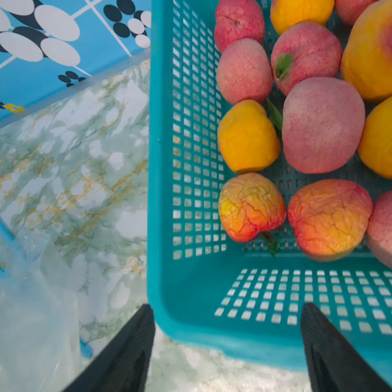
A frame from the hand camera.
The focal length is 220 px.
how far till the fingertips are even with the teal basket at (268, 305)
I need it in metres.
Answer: ~0.042 m
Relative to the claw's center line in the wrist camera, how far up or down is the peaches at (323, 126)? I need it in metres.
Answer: Up: 0.054 m
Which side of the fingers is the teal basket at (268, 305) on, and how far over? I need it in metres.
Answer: Right: 0.032 m
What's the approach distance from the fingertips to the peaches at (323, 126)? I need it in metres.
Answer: ~0.116 m
